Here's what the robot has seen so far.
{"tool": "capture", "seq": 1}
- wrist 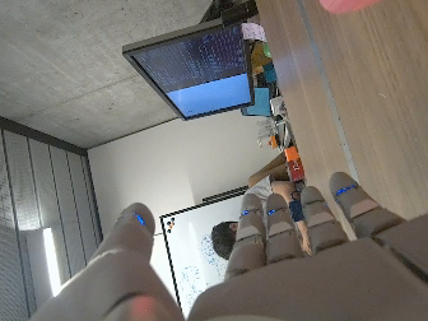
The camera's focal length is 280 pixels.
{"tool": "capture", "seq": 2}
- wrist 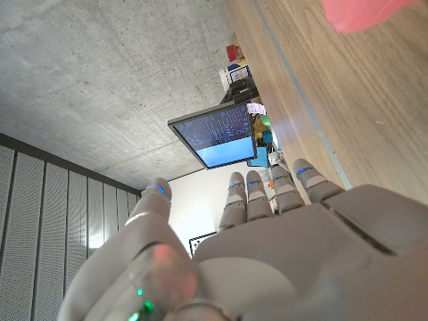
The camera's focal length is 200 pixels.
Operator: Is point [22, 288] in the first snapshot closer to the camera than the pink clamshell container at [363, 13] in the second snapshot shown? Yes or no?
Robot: no
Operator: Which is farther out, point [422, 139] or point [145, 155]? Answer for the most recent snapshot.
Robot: point [145, 155]
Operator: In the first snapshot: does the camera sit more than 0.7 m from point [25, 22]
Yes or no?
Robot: yes
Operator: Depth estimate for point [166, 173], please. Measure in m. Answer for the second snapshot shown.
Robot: 2.43 m
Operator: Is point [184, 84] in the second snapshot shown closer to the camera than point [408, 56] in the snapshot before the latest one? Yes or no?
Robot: no
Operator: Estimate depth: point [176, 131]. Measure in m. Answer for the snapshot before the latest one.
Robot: 2.53 m
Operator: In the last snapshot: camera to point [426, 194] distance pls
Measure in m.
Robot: 0.15 m
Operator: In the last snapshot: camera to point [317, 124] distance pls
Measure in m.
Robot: 0.30 m
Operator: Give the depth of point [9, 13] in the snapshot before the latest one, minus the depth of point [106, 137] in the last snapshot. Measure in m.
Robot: -0.38 m
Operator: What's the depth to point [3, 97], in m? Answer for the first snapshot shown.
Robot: 1.68 m
